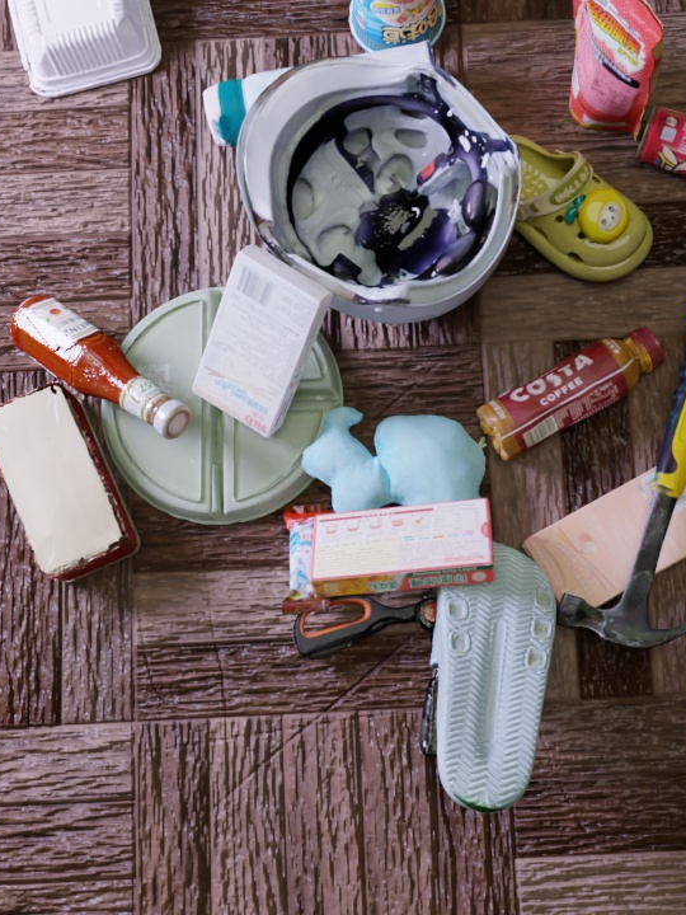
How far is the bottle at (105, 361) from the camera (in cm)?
105.0
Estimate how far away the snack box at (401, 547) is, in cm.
100.4
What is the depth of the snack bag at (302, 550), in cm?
105.0
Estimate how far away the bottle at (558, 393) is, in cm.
106.5
